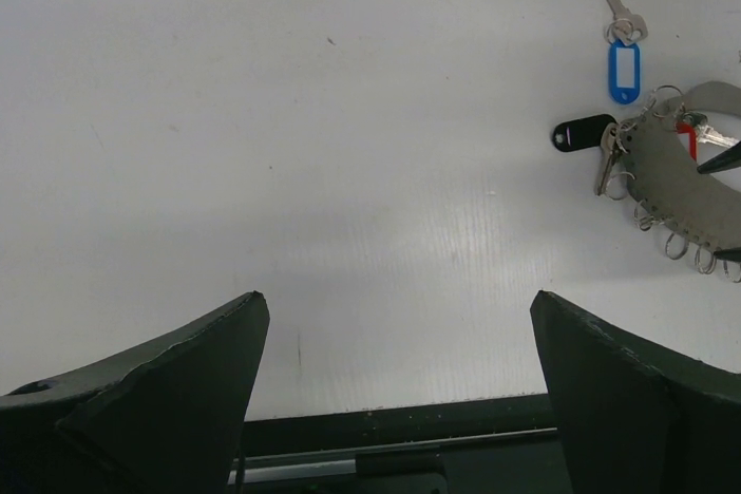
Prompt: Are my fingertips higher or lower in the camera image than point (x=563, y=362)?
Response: Higher.

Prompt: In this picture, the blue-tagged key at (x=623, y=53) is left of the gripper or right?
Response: Right.

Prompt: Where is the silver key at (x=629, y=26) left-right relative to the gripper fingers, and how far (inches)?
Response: 6.5 in to the right.

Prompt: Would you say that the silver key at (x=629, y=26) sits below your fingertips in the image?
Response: No.

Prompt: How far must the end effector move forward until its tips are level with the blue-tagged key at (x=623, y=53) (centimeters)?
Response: About 24.3 cm.

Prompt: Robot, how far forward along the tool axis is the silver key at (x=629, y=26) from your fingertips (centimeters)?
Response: About 25.8 cm.

